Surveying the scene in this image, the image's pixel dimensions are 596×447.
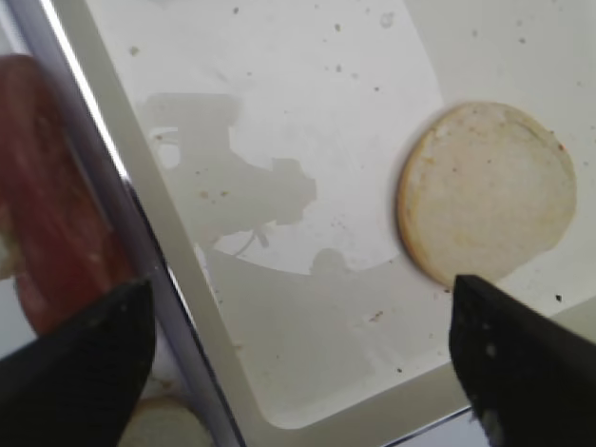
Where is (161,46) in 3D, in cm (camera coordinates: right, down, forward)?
(-5.5, -7.2, 18.7)

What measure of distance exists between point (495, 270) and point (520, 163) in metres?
0.05

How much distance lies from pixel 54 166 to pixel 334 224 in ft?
0.40

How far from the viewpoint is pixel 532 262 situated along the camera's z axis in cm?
24.6

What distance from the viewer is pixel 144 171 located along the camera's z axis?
0.19m

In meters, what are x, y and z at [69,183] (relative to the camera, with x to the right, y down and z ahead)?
(-0.070, -0.013, 0.145)

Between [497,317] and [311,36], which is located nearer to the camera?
[497,317]

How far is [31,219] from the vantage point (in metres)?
0.13

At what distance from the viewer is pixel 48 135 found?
0.14 m

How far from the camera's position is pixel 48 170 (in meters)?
0.13

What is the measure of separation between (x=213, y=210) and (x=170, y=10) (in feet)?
0.27

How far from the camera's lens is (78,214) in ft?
0.46

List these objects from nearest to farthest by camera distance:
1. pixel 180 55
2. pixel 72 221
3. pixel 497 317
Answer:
pixel 497 317 < pixel 72 221 < pixel 180 55

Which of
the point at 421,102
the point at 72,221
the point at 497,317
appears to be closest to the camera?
the point at 497,317

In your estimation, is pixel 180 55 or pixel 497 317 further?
pixel 180 55

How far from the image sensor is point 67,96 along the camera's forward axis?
173 millimetres

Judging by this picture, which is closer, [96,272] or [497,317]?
[497,317]

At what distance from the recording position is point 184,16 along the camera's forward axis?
18.6 centimetres

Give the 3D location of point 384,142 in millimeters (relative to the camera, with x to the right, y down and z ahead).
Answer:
(40, -38, 215)

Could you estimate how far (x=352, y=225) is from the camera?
0.726 ft

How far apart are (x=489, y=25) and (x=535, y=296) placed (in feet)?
0.46

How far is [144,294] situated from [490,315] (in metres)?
0.08

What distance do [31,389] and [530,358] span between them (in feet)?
0.27
